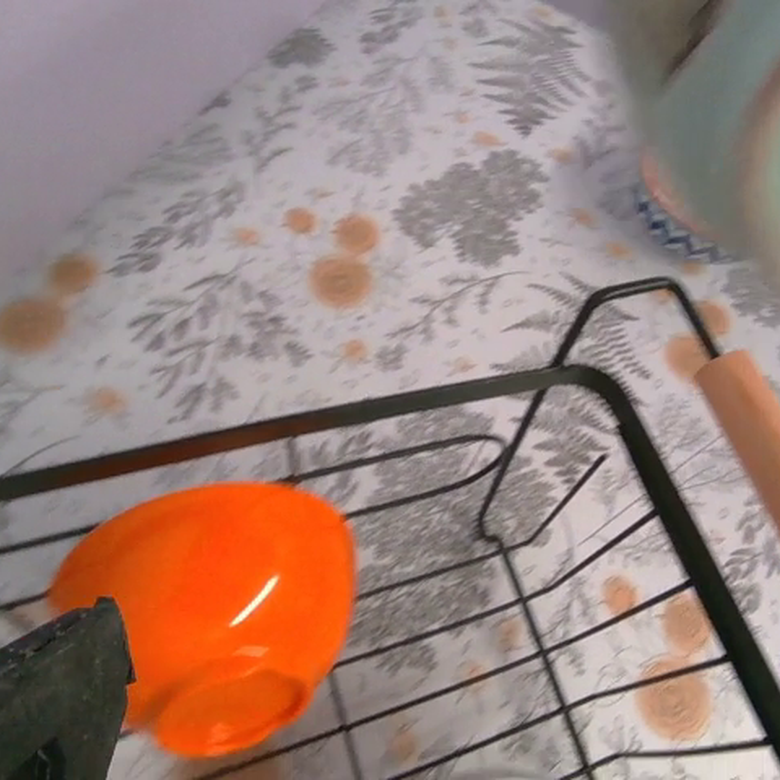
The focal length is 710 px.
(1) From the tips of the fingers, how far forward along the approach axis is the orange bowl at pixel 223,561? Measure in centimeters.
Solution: 11.9 centimeters
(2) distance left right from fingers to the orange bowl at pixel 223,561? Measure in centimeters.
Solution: left: 7.7 centimeters
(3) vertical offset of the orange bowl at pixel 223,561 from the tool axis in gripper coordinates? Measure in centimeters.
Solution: down: 8.3 centimeters
